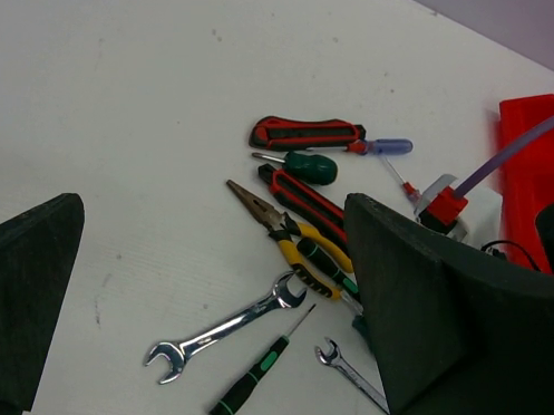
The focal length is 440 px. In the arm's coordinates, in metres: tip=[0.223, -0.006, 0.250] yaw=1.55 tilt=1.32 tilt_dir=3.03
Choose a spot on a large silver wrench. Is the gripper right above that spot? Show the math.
Large silver wrench: pixel (177, 354)
Where the gripper would land: (115, 289)
Offset right in the picture ≈ 0.057 m
Offset up in the picture ≈ -0.052 m
Picture right, in the arm's axes = (cos(yaw), sin(yaw)) = (cos(1.55), sin(1.55)) = (0.021, 1.000)
Picture up, in the arm's axes = (-sin(yaw), cos(yaw)) = (-1.000, 0.021)
Move = offset right × picture right + offset up × picture up = 0.057 × (0.021, 1.000) + (-0.052) × (-1.000, 0.021) = (0.053, 0.056) m
Target = tip + move = (0.223, -0.006) + (0.053, 0.056) = (0.276, 0.050) m
Distance to move = √(0.053² + 0.056²) = 0.077 m
Lined up (within 0.02 m)? 0.077 ≥ 0.02, so no
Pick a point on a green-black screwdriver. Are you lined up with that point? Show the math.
Green-black screwdriver: pixel (234, 398)
Where the gripper would land: (115, 289)
Offset right in the picture ≈ 0.107 m
Offset up in the picture ≈ -0.087 m
Picture right, in the arm's axes = (cos(yaw), sin(yaw)) = (cos(1.55), sin(1.55)) = (0.021, 1.000)
Picture up, in the arm's axes = (-sin(yaw), cos(yaw)) = (-1.000, 0.021)
Move = offset right × picture right + offset up × picture up = 0.107 × (0.021, 1.000) + (-0.087) × (-1.000, 0.021) = (0.089, 0.105) m
Target = tip + move = (0.223, -0.006) + (0.089, 0.105) = (0.312, 0.099) m
Distance to move = √(0.089² + 0.105²) = 0.138 m
Lined up (within 0.02 m)? 0.138 ≥ 0.02, so no
